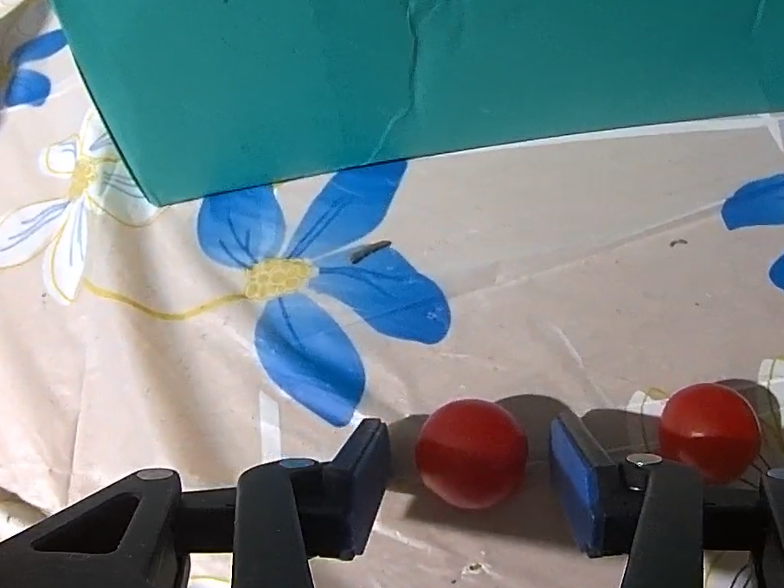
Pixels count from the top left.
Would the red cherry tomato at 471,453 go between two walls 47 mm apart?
yes
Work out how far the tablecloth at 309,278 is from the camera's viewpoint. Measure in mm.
202 mm
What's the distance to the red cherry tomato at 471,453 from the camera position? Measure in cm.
13.5 cm
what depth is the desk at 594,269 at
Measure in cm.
20.1 cm
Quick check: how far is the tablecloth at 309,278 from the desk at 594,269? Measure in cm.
9.0 cm
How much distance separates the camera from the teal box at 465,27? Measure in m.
0.188 m
